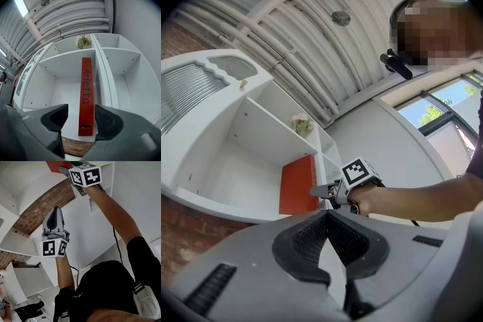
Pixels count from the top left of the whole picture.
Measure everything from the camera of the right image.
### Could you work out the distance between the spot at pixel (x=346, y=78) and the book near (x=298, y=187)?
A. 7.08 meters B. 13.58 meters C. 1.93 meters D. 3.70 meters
C. 1.93 meters

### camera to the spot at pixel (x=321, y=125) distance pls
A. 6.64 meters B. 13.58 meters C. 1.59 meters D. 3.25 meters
C. 1.59 meters

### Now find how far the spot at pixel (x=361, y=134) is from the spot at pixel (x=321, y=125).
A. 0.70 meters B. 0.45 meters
A. 0.70 meters

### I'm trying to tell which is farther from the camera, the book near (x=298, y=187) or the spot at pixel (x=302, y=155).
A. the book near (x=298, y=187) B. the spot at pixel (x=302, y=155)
B. the spot at pixel (x=302, y=155)

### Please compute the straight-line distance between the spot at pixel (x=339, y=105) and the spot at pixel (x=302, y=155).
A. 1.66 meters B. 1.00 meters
A. 1.66 meters

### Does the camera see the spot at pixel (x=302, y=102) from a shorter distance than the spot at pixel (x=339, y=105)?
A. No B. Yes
B. Yes

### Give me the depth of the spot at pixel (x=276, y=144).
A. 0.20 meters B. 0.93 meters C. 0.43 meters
C. 0.43 meters

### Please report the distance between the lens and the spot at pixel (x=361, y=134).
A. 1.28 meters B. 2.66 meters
A. 1.28 meters

